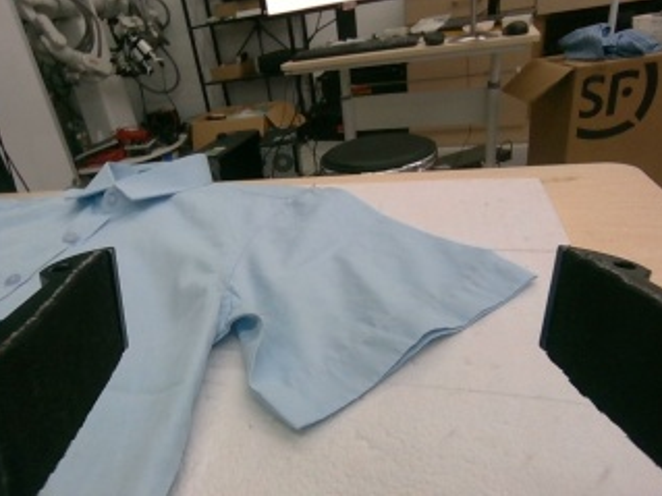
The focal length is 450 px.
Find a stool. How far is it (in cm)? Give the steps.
Location: (393, 152)
Opposite edges: (324, 155), (436, 150)
Size in pixels = √((436 - 324)² + (155 - 150)²) = 112 px
Physical size ≈ 30.2 cm
Depth = focal length × physical size / size in pixels = 450 × 30.2 / 112 = 121.3 cm
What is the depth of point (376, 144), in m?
1.299
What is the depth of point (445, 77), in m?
2.269
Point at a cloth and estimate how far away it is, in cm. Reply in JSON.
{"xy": [590, 44], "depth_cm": 135.6}
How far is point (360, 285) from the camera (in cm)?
27.3
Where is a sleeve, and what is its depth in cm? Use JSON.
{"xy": [353, 287], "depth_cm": 27.3}
